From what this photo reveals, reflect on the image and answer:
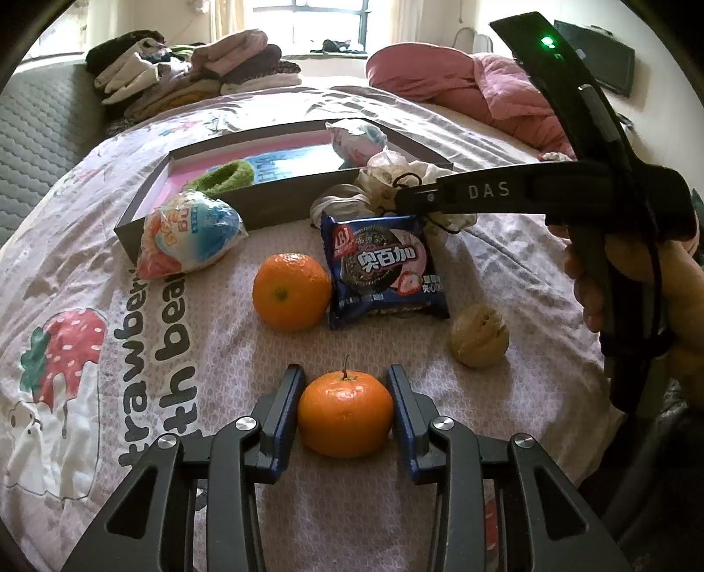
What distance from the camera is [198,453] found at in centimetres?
6.4

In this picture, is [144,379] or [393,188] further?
[393,188]

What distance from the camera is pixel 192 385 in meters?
0.116

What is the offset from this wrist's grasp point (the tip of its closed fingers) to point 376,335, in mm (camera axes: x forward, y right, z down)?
(10, 15, -17)

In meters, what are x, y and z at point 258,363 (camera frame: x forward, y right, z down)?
(0.127, -0.044, 0.030)

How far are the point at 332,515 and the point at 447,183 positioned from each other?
14.9 cm

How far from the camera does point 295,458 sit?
0.099 metres

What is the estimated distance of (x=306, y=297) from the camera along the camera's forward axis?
12.8 centimetres

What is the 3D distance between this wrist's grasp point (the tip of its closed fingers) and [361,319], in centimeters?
3.1

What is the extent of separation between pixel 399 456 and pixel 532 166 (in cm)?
12.6

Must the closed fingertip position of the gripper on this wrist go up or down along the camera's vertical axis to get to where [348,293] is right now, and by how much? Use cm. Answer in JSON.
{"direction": "up", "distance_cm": 3.9}

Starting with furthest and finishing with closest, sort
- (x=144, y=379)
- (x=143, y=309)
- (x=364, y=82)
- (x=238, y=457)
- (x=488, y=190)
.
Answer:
(x=364, y=82), (x=143, y=309), (x=144, y=379), (x=488, y=190), (x=238, y=457)

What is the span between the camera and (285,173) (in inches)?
10.26

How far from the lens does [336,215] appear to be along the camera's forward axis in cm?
17.0

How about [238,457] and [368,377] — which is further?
[368,377]

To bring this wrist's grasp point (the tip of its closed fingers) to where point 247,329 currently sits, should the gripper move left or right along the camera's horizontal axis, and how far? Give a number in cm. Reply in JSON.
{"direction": "left", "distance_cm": 5.4}

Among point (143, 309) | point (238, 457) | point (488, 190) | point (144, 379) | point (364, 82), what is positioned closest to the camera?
point (238, 457)

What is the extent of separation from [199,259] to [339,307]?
0.289ft

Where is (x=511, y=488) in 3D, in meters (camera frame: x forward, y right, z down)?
(0.053, 0.046, 0.053)

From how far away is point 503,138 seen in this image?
0.524 metres

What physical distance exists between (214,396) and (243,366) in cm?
2.1

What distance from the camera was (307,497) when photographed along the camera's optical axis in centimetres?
8.8

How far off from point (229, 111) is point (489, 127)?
0.717m

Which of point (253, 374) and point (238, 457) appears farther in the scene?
point (253, 374)

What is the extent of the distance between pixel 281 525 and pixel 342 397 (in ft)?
0.205

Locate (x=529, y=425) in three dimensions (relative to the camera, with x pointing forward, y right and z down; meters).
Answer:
(0.104, 0.091, 0.062)

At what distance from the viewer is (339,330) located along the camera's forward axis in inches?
5.58
